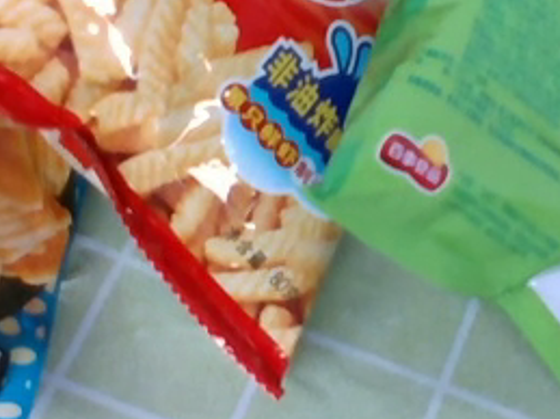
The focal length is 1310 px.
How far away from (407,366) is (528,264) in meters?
0.066

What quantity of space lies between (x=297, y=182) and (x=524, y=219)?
2.47 inches

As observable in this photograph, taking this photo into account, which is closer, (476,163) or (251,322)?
(476,163)

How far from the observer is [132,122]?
344mm

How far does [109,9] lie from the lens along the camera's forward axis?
348 millimetres

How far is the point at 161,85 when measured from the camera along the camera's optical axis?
1.125 feet

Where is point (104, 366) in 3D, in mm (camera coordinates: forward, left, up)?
(360, 47, -43)

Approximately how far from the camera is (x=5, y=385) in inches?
12.69

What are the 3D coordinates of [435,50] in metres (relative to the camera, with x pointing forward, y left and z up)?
(0.291, -0.035, 0.035)

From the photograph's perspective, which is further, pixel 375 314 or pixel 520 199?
pixel 375 314

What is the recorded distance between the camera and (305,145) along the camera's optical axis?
1.132 feet

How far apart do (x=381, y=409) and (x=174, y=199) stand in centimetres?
8.3

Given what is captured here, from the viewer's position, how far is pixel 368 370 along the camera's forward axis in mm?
368

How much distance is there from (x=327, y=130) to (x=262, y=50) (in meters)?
0.027

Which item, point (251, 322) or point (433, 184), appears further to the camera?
point (251, 322)

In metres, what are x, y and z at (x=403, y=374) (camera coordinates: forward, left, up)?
(0.368, -0.035, -0.047)

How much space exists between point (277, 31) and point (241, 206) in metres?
0.051

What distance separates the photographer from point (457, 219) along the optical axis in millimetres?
303

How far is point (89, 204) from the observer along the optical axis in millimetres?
386

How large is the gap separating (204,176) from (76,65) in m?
0.044

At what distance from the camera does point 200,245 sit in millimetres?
341
